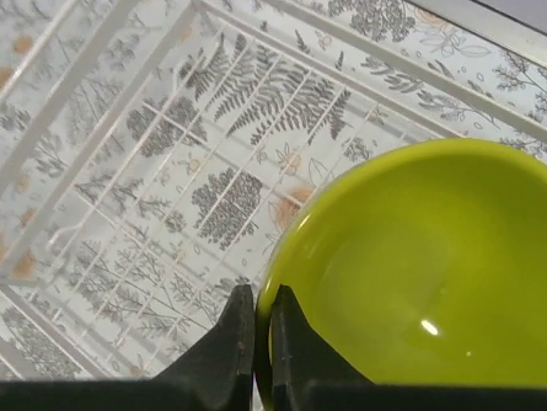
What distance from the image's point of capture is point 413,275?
0.17 metres

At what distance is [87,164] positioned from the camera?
417mm

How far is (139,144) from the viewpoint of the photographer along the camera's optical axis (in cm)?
40.9

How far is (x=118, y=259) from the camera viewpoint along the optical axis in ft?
1.28

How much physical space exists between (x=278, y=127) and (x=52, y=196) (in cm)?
20.7

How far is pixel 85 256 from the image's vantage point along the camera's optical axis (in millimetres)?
398

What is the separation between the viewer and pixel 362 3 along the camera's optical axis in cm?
38.9

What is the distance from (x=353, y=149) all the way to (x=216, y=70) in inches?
5.29

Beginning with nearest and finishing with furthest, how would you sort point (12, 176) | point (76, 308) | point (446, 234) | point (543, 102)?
point (446, 234) < point (543, 102) < point (76, 308) < point (12, 176)

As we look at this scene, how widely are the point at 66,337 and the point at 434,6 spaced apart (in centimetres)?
39.4

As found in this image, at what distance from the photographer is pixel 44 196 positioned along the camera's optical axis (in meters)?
0.42

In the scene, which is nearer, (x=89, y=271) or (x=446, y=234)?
(x=446, y=234)

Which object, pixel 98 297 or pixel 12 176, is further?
pixel 12 176

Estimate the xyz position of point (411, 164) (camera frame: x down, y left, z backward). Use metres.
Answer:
(-0.011, -0.039, -0.137)

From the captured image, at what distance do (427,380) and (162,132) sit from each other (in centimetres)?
30.6

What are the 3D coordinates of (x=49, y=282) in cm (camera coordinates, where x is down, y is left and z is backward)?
(6.5, 18.8, -40.1)

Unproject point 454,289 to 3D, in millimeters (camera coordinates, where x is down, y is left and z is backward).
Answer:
(30, -64, -171)

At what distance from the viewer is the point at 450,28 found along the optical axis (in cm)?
36.6

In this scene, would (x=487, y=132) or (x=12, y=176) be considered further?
(x=12, y=176)

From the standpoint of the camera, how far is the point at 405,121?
359 millimetres

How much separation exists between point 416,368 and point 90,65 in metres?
0.39

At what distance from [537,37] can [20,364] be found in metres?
0.48

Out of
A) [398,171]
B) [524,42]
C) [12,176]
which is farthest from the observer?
[12,176]
